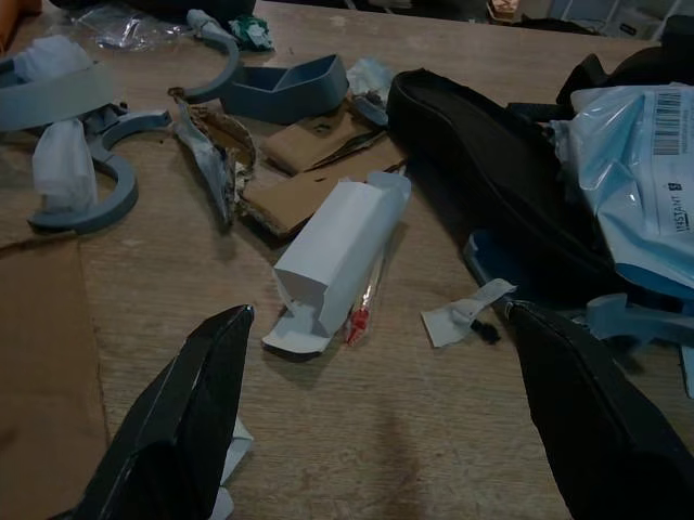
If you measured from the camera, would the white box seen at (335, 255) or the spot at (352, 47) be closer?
the white box seen at (335, 255)
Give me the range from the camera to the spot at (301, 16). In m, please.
~0.50 meters
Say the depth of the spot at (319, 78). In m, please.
~0.31 meters
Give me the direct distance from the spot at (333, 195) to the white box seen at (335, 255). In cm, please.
~5 centimeters
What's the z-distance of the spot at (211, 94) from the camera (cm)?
~32 centimeters
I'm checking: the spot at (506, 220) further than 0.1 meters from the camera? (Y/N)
Y
